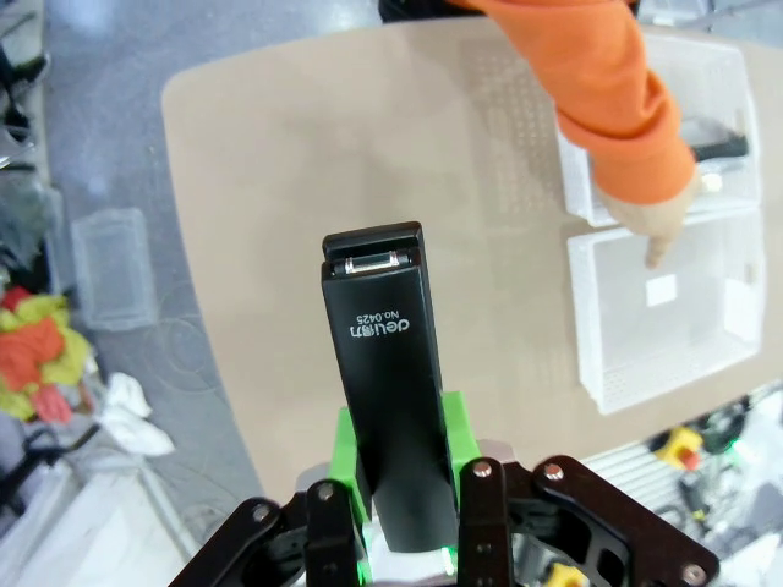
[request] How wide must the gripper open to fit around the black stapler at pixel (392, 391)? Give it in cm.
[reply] 2.6
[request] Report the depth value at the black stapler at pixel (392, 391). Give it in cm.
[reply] 11.8
